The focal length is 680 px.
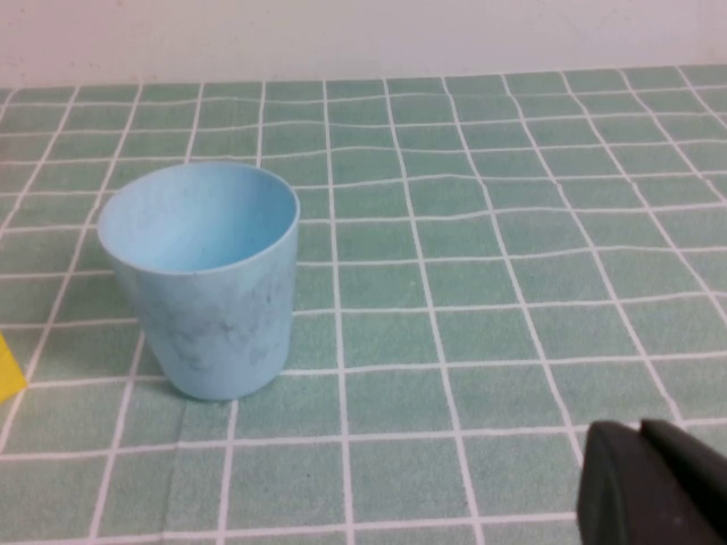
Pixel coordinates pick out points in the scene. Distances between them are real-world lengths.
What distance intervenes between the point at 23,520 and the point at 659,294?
33.2 cm

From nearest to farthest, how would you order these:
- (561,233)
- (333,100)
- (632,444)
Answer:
(632,444) → (561,233) → (333,100)

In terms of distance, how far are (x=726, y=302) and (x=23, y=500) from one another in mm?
363

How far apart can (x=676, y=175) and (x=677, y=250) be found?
0.090m

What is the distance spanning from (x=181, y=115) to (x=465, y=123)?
0.724 feet

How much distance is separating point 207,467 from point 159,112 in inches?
13.27

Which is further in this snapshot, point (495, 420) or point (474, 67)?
point (474, 67)

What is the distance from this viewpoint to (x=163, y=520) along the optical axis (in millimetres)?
272

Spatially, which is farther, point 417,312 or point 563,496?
point 417,312

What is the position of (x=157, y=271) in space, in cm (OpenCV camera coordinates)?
(-7.2, -0.3, 25.2)

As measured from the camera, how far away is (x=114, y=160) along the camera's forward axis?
0.484m

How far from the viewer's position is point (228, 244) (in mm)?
328

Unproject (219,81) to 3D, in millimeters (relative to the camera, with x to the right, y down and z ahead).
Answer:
(-114, -169, 583)

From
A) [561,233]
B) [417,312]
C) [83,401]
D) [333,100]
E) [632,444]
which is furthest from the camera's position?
[333,100]

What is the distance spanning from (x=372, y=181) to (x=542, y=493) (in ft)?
0.818

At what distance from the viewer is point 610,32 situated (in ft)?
1.949

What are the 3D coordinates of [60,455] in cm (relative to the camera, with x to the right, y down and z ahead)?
(-12.5, 7.5, 29.6)

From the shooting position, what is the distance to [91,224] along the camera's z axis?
0.428 meters

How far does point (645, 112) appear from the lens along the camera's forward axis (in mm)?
551

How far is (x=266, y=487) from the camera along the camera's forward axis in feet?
0.935

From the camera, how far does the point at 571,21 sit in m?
0.583

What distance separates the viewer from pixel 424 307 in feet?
1.220

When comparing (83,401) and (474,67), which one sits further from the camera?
(474,67)
